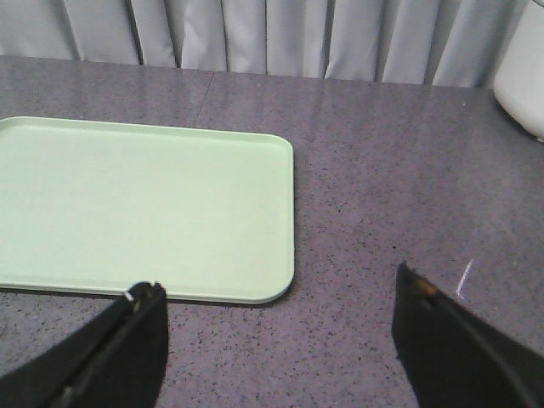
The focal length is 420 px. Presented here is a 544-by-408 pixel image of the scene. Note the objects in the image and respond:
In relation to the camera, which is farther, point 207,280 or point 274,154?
point 274,154

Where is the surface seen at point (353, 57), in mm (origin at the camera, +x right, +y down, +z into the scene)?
(138, -225, 692)

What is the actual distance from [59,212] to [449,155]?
18.22 inches

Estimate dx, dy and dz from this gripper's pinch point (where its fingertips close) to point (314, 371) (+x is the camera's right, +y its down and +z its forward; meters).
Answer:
(0.029, 0.095, 0.187)

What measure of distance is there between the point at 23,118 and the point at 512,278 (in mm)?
579

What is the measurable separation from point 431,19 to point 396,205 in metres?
0.360

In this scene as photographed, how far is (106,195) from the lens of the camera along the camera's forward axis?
44.0 cm

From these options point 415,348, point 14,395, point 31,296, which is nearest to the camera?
point 14,395

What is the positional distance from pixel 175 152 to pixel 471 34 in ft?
1.646

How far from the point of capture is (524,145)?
573 millimetres

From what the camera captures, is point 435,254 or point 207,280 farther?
point 435,254

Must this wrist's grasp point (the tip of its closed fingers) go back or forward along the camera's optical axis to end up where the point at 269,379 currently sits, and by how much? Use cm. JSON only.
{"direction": "forward", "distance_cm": 18.0}

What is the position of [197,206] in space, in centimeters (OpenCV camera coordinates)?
(-7.5, 1.3, 43.5)

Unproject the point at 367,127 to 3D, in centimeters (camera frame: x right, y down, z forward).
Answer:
(13.9, -9.3, 59.2)

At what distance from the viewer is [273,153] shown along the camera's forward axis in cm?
52.1

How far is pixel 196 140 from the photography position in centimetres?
53.5

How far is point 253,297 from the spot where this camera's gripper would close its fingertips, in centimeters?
22.8

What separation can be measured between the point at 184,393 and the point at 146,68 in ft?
1.851

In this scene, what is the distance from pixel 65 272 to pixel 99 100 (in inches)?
12.92

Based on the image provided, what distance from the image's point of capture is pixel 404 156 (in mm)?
536

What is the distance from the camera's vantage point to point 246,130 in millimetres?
567

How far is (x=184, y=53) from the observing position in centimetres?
71.6

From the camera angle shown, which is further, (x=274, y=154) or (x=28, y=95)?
(x=28, y=95)

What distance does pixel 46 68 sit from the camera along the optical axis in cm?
68.3

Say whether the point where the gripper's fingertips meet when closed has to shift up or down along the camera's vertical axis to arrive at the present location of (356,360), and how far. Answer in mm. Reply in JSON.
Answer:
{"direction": "down", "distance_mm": 91}

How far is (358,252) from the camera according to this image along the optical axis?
15.70 inches

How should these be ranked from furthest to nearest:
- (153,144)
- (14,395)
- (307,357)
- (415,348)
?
1. (153,144)
2. (307,357)
3. (415,348)
4. (14,395)
